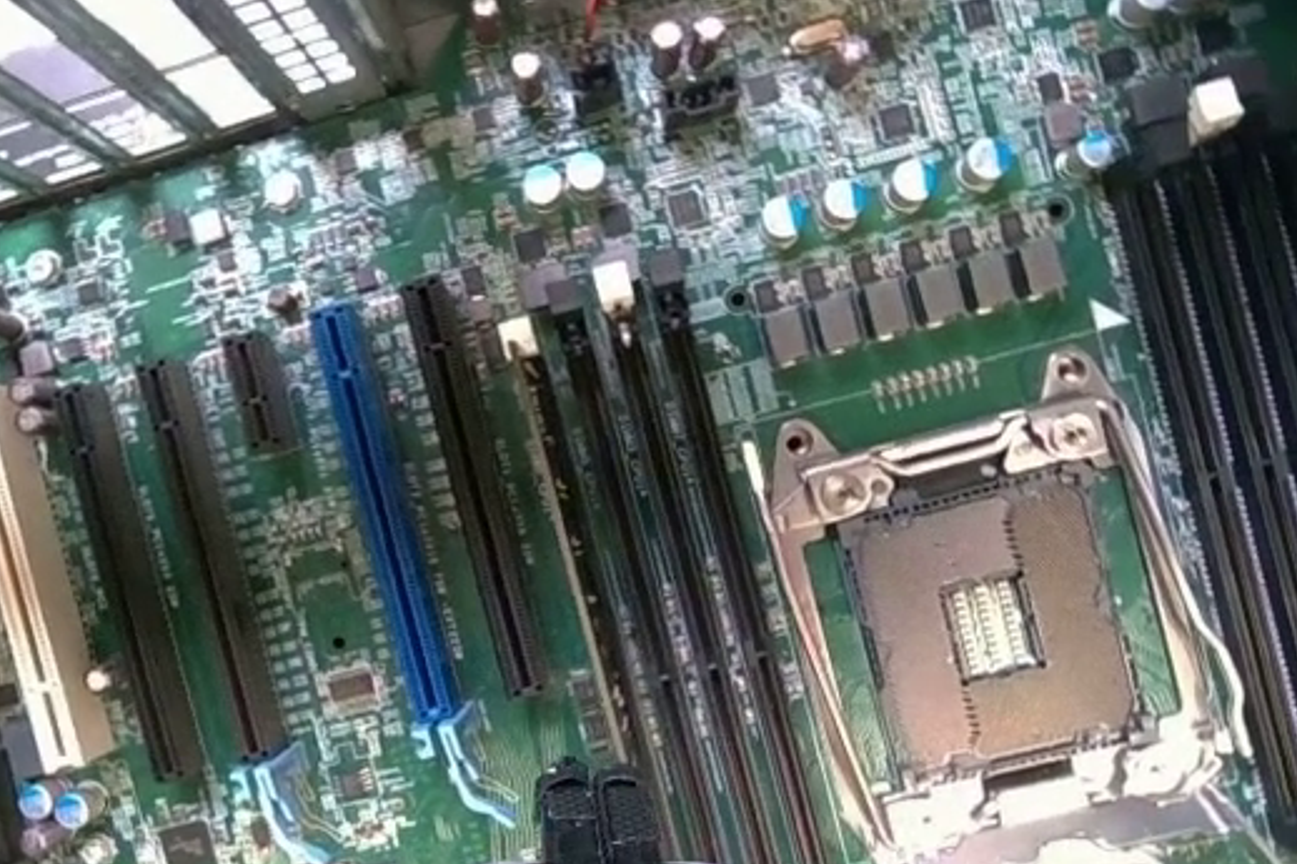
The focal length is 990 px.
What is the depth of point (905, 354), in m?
0.20
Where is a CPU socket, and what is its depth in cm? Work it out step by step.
Position in the image: (995, 629)
Edge pixels: (947, 428), (1053, 838)
Size in pixels = √((1053 - 947)² + (838 - 428)²) = 423 px
Actual size ≈ 8.5 cm
Depth = focal length × actual size / size in pixels = 990 × 8.5 / 423 = 19.9 cm
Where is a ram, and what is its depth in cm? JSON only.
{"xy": [572, 529], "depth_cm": 21.0}
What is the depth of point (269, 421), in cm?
20.8
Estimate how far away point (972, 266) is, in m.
0.20
